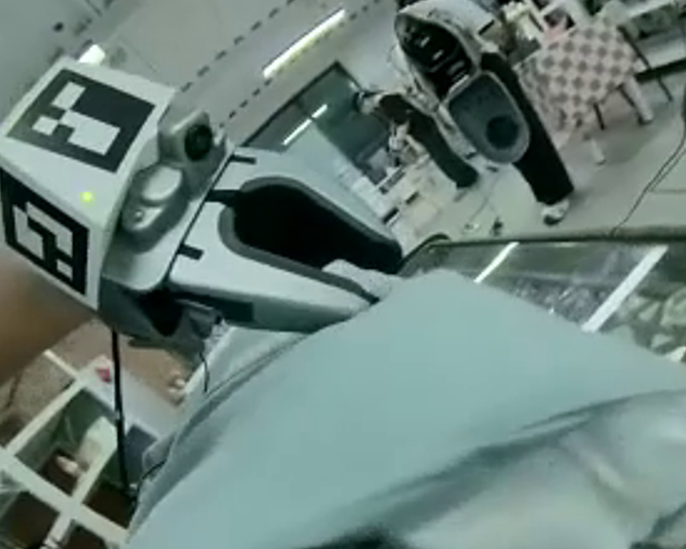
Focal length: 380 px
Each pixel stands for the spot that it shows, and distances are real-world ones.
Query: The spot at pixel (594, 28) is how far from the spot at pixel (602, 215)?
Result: 1214 millimetres
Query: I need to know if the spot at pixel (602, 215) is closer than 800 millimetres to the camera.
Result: No
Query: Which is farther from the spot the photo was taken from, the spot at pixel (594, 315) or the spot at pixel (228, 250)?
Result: The spot at pixel (594, 315)
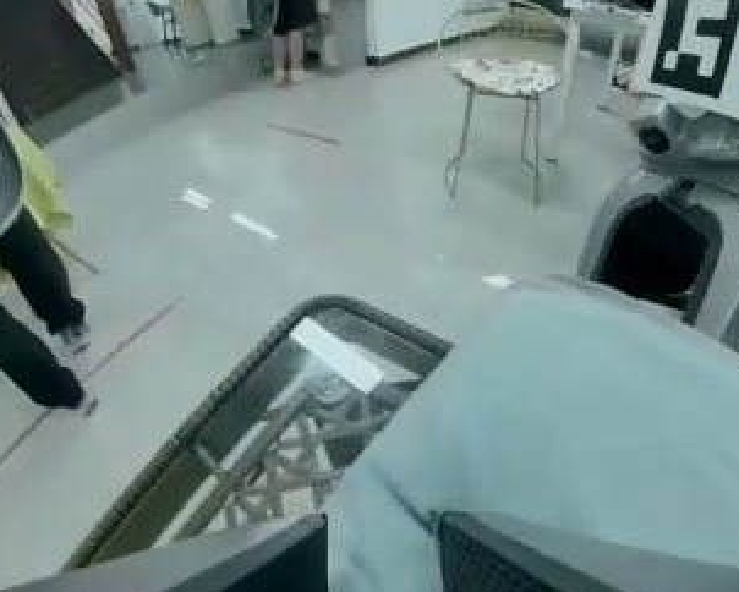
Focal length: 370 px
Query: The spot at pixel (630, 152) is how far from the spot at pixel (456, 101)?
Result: 1153 millimetres
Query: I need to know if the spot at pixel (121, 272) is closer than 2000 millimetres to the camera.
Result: Yes
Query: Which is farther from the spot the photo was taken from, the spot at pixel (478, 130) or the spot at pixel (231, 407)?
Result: The spot at pixel (478, 130)
